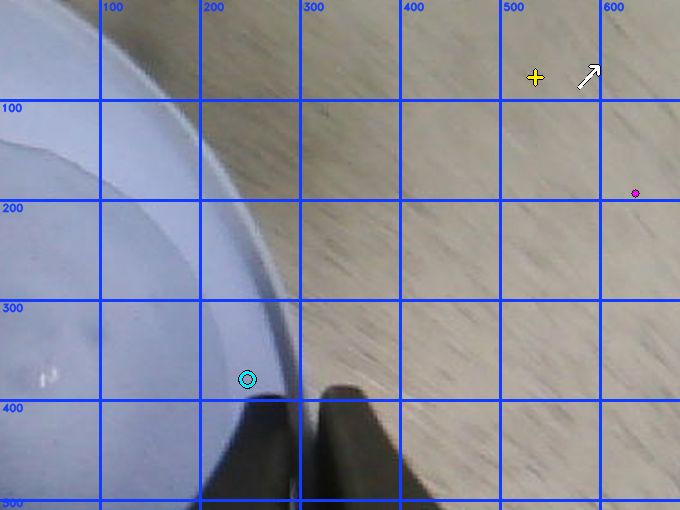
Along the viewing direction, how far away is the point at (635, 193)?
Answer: 271 mm
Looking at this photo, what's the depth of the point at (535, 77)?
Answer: 278 mm
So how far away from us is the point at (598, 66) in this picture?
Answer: 278 mm
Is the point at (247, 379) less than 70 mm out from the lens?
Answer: No
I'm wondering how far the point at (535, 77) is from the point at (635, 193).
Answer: 47 mm
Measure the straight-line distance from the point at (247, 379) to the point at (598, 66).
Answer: 174 mm
